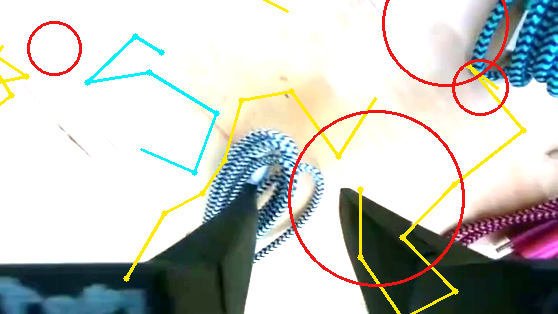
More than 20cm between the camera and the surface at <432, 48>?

no

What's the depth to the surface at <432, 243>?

6.6cm

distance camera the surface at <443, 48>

9.7cm

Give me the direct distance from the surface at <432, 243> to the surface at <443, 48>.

6.8cm

